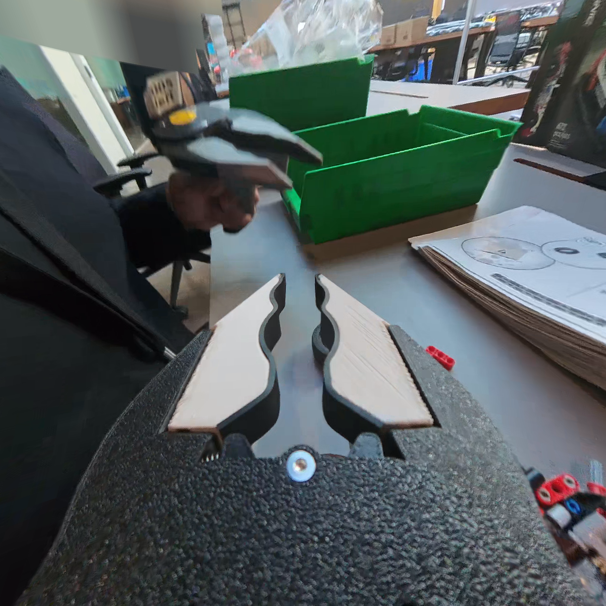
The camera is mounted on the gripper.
- depth reading for point x=341, y=123: 44 cm
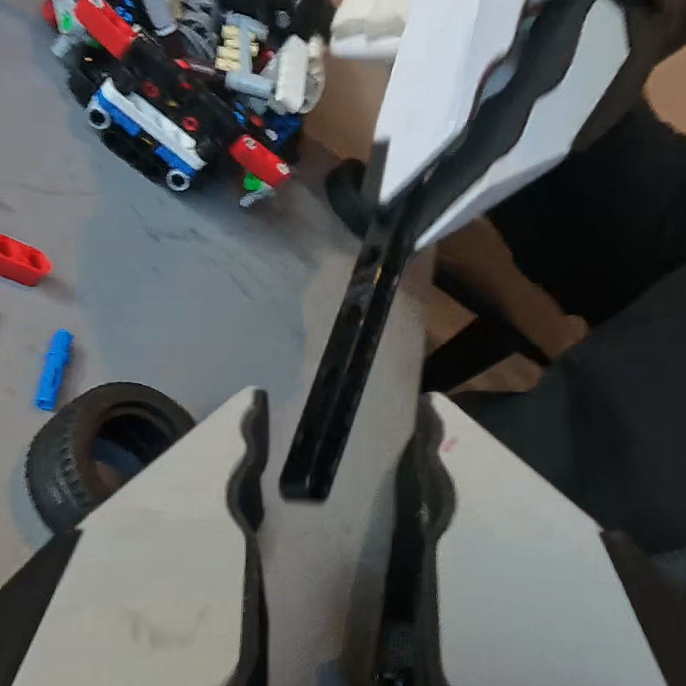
- depth reading for point x=569, y=213: 39 cm
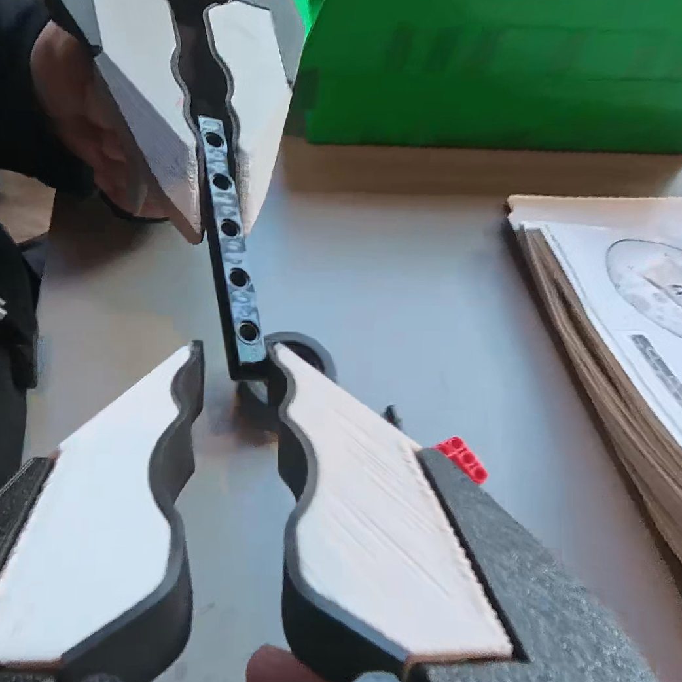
- depth reading for point x=80, y=189: 29 cm
